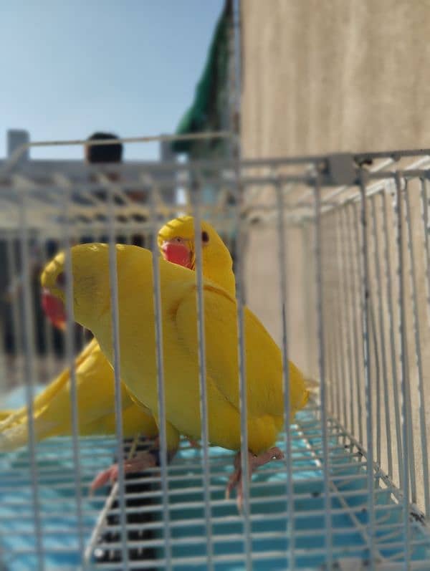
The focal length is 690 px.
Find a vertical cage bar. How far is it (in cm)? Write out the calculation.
Location: (368, 365)
Edges: (362, 173), (371, 566)
Span in pixels = √((371 − 362)² + (566 − 173)²) = 393 px
Actual span ≈ 23.0 cm
Depth = focal length × actual span / span in pixels = 690 × 23.0 / 393 = 40.4 cm
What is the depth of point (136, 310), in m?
0.462
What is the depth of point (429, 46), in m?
0.474
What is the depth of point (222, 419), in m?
0.477
